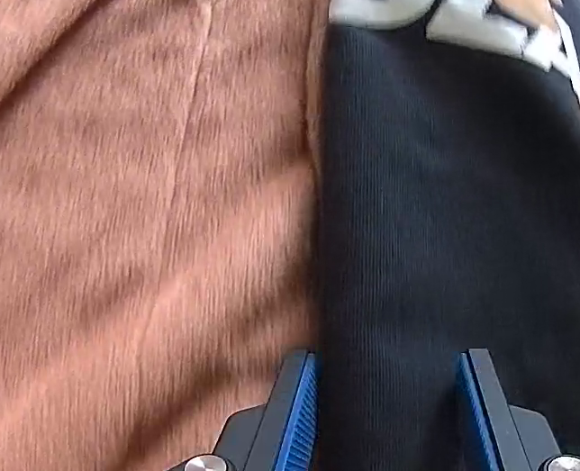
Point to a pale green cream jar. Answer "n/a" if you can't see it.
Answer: n/a
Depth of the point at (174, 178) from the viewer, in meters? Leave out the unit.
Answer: 0.117
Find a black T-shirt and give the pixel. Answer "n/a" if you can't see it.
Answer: (523, 154)
